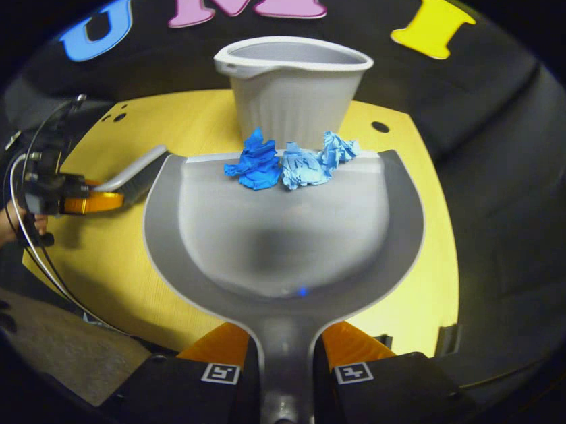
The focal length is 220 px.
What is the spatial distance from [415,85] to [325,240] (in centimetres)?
45.6

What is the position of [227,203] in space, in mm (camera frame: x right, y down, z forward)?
(-48, -8, 181)

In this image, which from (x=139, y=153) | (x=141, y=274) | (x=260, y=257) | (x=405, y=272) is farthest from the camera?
(x=139, y=153)

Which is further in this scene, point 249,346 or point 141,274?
point 141,274

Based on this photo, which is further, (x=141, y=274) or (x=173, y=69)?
(x=173, y=69)

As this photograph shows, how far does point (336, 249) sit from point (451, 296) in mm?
260

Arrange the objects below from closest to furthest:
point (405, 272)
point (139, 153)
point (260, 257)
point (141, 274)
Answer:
point (405, 272) → point (260, 257) → point (141, 274) → point (139, 153)

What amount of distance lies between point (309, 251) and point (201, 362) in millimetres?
120

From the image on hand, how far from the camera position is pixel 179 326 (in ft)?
0.655

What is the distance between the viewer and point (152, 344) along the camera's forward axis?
18.1 cm

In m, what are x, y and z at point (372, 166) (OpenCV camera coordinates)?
(0.083, -0.049, 0.185)

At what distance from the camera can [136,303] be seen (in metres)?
0.204

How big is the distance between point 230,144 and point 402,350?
1.430ft

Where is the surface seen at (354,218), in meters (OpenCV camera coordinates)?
(0.060, 0.006, 0.172)

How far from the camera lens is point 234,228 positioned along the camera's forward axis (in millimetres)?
173

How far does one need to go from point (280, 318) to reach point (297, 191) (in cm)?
11.5

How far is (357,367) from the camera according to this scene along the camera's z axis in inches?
2.44

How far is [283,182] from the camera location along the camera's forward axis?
18.2cm

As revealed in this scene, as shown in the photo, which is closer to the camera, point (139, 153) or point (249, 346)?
point (249, 346)

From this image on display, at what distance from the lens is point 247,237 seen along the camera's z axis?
169 mm

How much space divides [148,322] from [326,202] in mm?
261

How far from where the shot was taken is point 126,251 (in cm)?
23.5

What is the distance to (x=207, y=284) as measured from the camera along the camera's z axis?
5.58 inches
